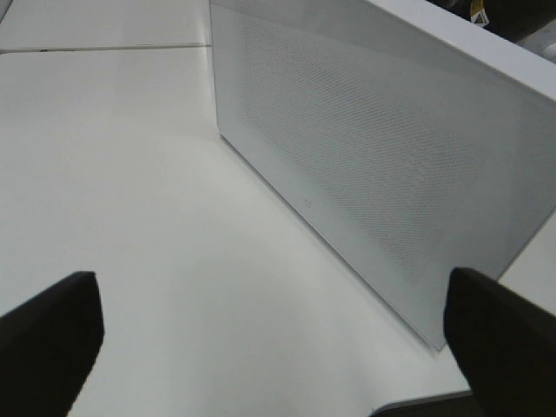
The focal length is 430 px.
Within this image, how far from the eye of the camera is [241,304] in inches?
15.50

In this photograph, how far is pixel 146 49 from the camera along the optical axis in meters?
0.675

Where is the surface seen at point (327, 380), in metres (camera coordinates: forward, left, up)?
(0.351, -0.041, -0.156)

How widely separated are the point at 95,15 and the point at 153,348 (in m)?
0.614

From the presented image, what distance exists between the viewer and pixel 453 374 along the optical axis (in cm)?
35.8

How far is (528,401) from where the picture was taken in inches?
3.42

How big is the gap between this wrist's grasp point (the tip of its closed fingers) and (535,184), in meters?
0.172

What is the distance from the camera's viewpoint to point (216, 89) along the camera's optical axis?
1.598 feet

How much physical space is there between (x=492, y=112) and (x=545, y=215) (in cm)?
6.1

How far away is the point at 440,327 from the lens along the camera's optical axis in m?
0.342

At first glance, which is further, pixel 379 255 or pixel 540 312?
pixel 379 255

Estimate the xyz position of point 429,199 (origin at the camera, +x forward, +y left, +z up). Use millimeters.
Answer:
(289, -103, -7)

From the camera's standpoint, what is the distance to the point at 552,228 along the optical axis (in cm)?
46.4

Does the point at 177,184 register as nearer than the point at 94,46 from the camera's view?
Yes

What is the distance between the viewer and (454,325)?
0.117 metres

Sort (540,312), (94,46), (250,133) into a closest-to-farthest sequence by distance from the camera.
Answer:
(540,312) → (250,133) → (94,46)

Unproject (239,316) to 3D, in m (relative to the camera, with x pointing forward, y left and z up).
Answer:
(0.386, 0.033, -0.114)

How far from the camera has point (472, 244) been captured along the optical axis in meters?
0.276

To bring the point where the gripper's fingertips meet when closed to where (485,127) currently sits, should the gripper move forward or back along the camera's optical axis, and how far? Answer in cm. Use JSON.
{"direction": "forward", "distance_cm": 11.2}

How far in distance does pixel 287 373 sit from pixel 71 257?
23.6 cm

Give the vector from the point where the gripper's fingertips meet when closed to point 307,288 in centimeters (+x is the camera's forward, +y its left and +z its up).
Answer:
(28.5, -3.0, -6.2)

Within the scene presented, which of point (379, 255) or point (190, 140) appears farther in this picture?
point (190, 140)

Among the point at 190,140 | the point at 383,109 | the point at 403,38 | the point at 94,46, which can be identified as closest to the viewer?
the point at 403,38

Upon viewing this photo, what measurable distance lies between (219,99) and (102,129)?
16.8cm

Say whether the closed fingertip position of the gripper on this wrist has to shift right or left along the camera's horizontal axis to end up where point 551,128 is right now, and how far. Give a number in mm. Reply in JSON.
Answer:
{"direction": "right", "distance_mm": 130}

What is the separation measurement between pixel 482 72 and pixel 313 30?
133 millimetres

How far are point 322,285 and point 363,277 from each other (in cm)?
4.0
